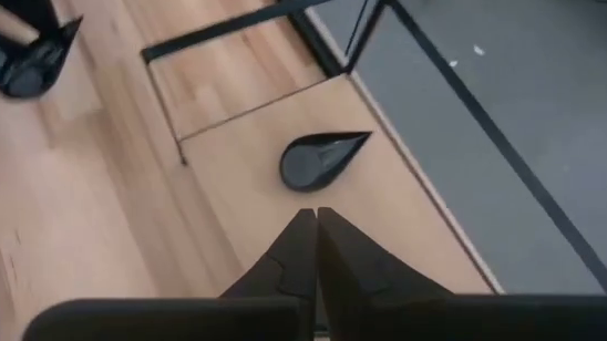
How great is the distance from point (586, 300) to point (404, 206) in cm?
33.0

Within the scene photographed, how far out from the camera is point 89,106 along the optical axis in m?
0.38

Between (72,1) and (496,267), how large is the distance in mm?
1445

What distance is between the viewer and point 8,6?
27.3 cm

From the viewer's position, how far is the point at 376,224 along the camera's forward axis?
13.68 inches

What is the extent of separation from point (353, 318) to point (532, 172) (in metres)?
1.71

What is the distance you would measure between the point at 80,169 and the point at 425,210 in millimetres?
349

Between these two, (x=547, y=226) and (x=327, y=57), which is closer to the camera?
(x=327, y=57)

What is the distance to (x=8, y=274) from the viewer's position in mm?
308

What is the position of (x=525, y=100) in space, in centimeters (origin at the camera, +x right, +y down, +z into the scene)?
(98.7, -31.4, 163.7)

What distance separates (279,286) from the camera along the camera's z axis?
6.2 centimetres

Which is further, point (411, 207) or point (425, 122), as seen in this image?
point (425, 122)

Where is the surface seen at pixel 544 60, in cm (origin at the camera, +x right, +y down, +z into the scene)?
(114.9, -52.7, 175.3)

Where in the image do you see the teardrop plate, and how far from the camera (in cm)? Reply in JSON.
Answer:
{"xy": [320, 159], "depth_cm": 34.3}

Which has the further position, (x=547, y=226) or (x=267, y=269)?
(x=547, y=226)

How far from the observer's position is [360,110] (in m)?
0.39

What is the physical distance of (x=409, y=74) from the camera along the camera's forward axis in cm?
155.1

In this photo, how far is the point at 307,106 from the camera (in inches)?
14.94
